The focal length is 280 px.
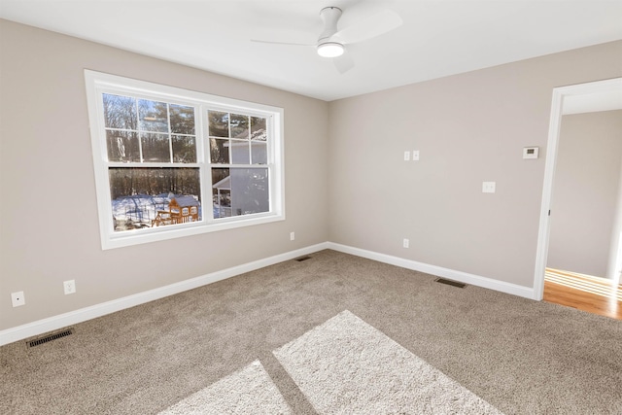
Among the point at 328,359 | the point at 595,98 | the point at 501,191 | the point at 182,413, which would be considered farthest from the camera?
the point at 595,98

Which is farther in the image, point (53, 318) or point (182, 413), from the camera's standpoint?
point (53, 318)

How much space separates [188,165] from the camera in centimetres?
323

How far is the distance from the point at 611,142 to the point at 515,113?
317cm

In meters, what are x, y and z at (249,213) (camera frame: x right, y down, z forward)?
(-0.88, 0.08, 4.00)

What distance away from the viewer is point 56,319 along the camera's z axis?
8.05ft

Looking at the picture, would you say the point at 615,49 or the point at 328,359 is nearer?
the point at 328,359

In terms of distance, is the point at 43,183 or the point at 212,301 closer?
the point at 43,183

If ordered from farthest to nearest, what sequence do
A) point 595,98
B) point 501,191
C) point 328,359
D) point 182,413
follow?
point 595,98 > point 501,191 > point 328,359 > point 182,413

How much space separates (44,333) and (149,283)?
85 cm

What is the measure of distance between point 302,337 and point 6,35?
3.28 m

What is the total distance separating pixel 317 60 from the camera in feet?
9.43

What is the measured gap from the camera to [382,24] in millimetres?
1761

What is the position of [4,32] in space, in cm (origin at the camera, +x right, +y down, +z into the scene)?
(-231, -132, 211)

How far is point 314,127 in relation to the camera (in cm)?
455

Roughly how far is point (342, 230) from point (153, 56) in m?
3.48

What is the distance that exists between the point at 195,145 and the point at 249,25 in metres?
1.57

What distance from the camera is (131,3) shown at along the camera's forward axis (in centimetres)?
193

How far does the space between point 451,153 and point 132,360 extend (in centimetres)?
381

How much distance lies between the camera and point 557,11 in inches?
79.1

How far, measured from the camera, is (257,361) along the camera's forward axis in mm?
2047

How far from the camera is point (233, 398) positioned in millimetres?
1699

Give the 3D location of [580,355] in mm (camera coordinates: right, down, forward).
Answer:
(2007, 1099, 2084)
